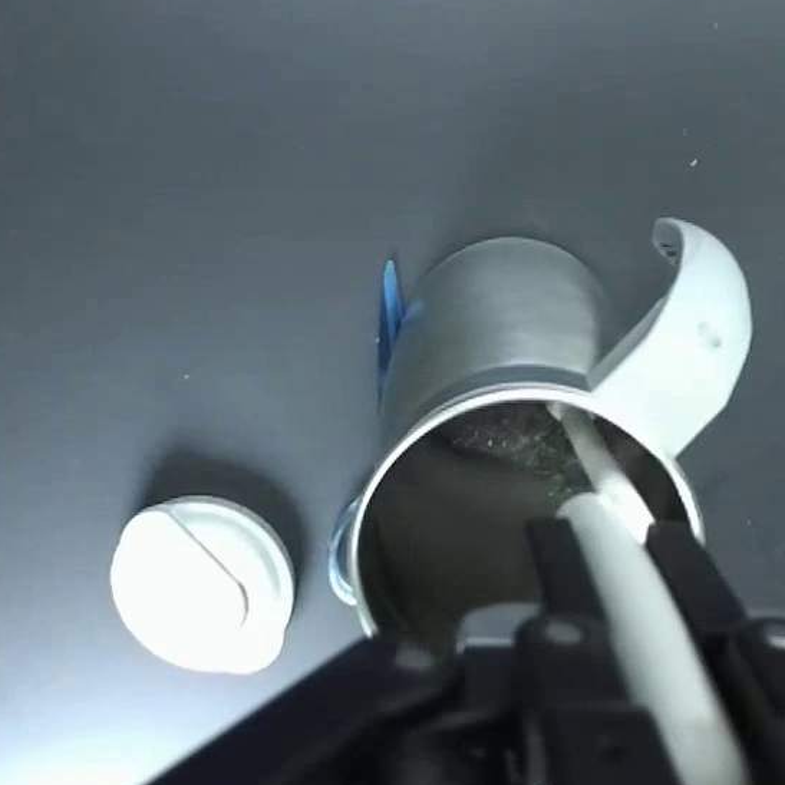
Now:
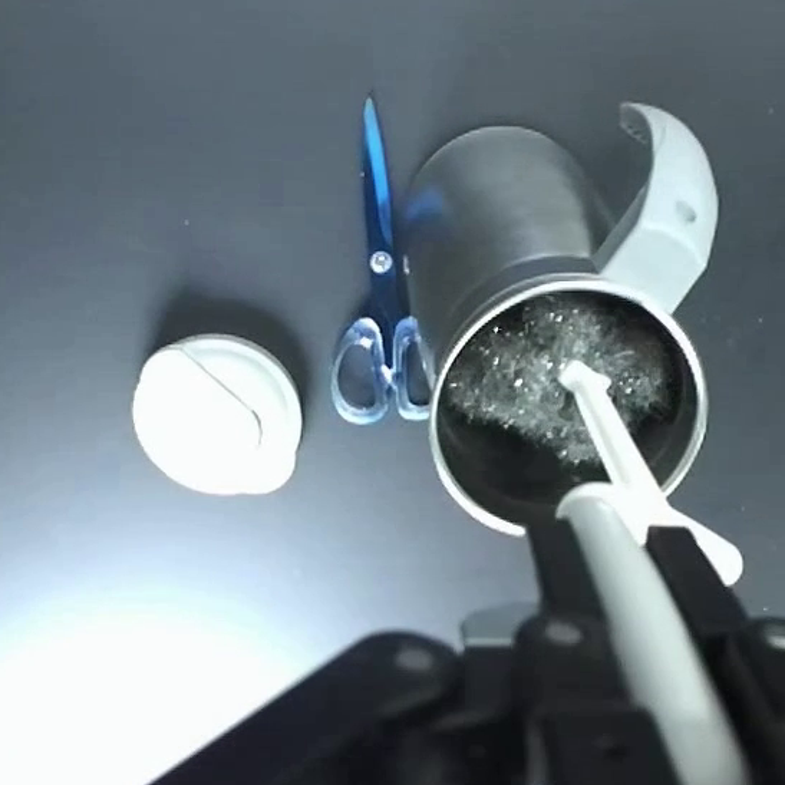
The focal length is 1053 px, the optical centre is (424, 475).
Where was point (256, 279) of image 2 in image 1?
[256, 442]
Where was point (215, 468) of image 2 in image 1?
[196, 642]
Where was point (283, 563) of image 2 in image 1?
hidden
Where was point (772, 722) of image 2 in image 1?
on the gripper
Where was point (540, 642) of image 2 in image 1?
on the gripper
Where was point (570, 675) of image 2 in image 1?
on the gripper
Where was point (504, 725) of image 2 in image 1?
on the gripper
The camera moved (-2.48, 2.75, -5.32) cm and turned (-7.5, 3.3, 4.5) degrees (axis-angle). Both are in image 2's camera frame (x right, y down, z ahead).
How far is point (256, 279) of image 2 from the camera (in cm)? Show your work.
Same point in image 1: (256, 442)
Lens distortion: small
With the camera's turn undone = (256, 442) rotated by (7.5, -3.3, -4.5) degrees = (183, 318)
Disparity in x = 183 - 256 = -73 px
Pixels from centre = 183 - 424 = -241 px
Depth = (focal length * move right - pixels from centre * move ahead) / disparity = (1053 * (-2.48) - (-241) * (-5.32)) / (-73) = (-2611.44 - 1282.12) / (-73) = -3893.56 / (-73) = 53.3 cm
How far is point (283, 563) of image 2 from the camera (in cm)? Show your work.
Same point in image 1: hidden, so can't triangulate
Depth by eye ≈ 61.2 cm
